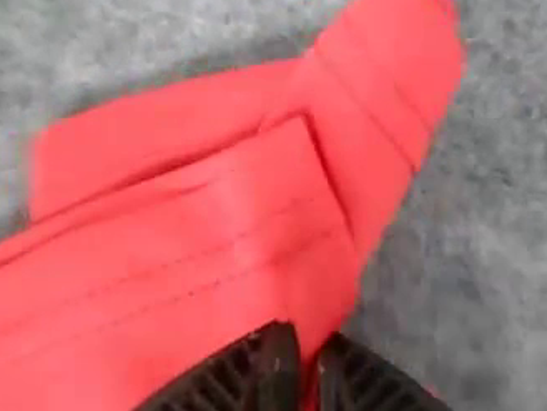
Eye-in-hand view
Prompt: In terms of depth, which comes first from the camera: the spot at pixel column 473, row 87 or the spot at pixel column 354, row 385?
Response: the spot at pixel column 354, row 385

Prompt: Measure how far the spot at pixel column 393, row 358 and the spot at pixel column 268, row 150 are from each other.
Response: roughly 5.6 cm

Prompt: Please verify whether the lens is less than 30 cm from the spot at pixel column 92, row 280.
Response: yep

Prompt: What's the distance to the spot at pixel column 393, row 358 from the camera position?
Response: roughly 16.4 cm

